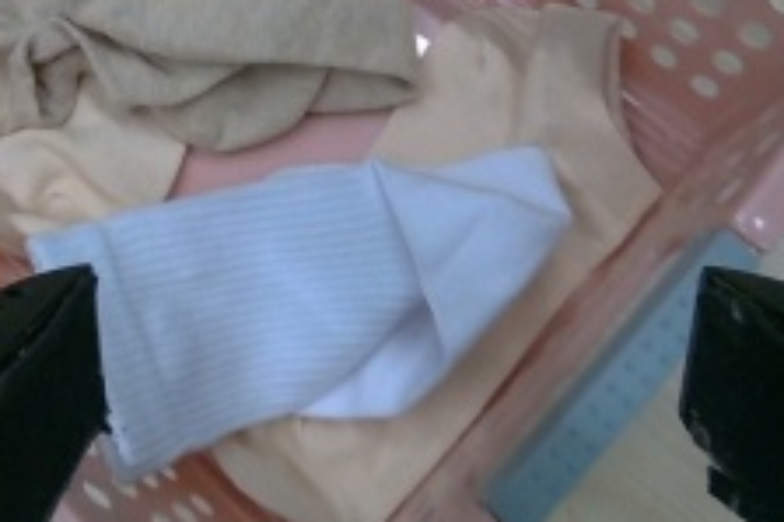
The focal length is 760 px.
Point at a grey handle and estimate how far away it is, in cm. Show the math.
Position in the image: (610, 404)
Opposite edges: (502, 520), (739, 240)
Size in pixels = √((739 - 502)² + (520 - 240)²) = 367 px
Real size ≈ 7.8 cm
Depth = focal length × real size / size in pixels = 760 × 7.8 / 367 = 16.2 cm
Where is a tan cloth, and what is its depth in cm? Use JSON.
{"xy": [201, 5], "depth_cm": 24.2}
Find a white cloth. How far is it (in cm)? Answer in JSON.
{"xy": [288, 299], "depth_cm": 22.6}
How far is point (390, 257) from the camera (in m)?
0.219
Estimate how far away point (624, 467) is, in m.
0.234
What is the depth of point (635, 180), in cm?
23.8
